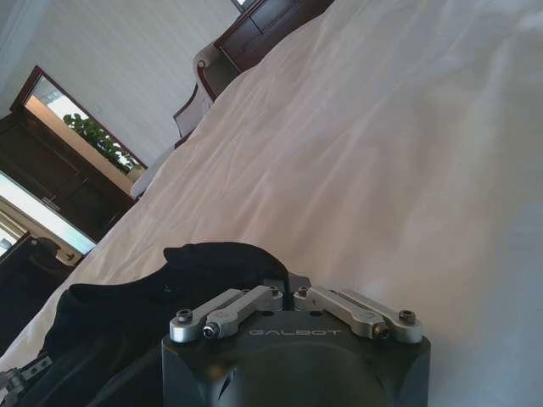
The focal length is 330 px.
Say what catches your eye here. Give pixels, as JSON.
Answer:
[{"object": "shirt", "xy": [170, 292]}]

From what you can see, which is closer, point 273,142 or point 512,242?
point 512,242

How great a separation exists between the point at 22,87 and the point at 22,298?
2.860m

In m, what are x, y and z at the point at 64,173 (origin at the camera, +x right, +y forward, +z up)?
(-2.763, 4.523, 0.455)

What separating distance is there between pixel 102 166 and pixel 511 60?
18.160 feet

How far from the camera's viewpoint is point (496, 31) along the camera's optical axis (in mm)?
292

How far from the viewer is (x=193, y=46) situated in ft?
11.154

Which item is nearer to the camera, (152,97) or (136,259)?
(136,259)

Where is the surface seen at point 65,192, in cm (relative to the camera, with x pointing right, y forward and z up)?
(-270.3, 444.4, 18.4)

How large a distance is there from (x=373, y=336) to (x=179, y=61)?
12.776ft

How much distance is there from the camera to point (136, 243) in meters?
0.622

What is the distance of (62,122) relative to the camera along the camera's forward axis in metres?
4.825

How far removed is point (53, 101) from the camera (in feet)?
14.578

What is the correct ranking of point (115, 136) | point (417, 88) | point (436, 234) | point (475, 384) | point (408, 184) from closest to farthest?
point (475, 384) < point (436, 234) < point (408, 184) < point (417, 88) < point (115, 136)

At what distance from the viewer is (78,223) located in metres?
4.432

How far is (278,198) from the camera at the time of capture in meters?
0.323

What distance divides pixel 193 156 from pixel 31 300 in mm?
2774

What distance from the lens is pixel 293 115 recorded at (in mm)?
484
